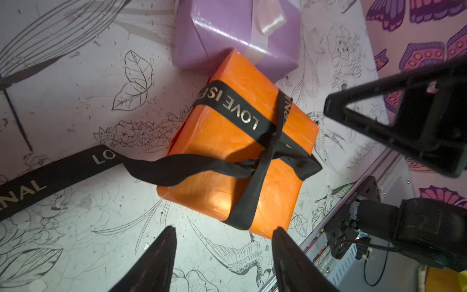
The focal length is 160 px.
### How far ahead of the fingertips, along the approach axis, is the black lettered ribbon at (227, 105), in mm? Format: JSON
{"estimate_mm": 79}

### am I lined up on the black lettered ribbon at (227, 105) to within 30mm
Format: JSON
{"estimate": false}

